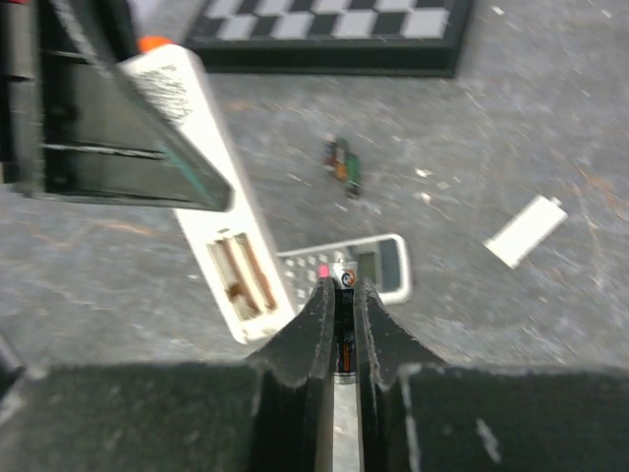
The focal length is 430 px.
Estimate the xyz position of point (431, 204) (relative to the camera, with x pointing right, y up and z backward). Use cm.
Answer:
(9.9, 2.7, -35.0)

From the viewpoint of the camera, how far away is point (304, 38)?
1.428 ft

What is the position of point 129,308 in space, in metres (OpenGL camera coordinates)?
(-0.171, -0.067, -0.410)

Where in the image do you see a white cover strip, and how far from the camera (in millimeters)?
(524, 231), 312 millimeters

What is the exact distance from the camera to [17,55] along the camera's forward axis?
17.9cm

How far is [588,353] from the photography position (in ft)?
0.87

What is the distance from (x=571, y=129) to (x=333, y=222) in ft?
0.70

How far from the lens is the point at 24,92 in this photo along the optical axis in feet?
0.59

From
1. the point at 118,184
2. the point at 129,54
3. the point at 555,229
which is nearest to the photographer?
the point at 118,184

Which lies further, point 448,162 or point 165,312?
point 165,312

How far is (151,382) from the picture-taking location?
0.04m

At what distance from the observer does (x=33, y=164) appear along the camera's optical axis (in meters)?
0.19

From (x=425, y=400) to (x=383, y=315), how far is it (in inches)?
2.94

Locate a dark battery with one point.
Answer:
[345, 320]

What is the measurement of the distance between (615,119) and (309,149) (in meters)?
0.27

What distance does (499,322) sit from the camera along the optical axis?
29.2 centimetres

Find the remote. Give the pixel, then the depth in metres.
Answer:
(215,155), 0.205 metres

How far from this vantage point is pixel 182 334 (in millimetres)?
378

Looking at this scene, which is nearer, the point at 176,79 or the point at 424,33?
the point at 176,79

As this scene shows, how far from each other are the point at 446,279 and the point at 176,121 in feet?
0.72
